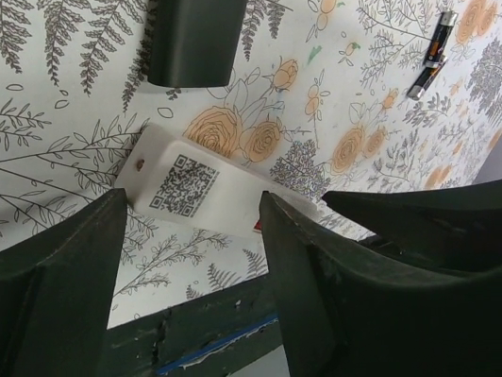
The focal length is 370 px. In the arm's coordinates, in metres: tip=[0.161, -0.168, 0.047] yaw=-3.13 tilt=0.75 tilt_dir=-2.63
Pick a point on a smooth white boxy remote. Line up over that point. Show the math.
Smooth white boxy remote: at (175, 180)
Going straight down, the gripper lands at: (178, 186)
Gap right in the image ≈ -0.001 m
Gap up in the image ≈ 0.004 m
Image right, in the arm's axes = (cos(yaw), sin(yaw)) = (cos(-3.13), sin(-3.13)) = (-1.000, -0.012)
Image up, in the arm's axes = (-sin(yaw), cos(yaw)) = (0.012, -1.000)
Move = gap right × image right + gap up × image up = -0.001 × (-1.000, -0.012) + 0.004 × (0.012, -1.000) = (0.001, -0.004) m
Target = tip + move = (0.161, -0.168) + (0.001, -0.004) = (0.162, -0.172) m
Distance to move = √(0.001² + (-0.004)²) = 0.004 m
Lined up to begin with (within 0.02 m)? 0.004 < 0.02, so yes
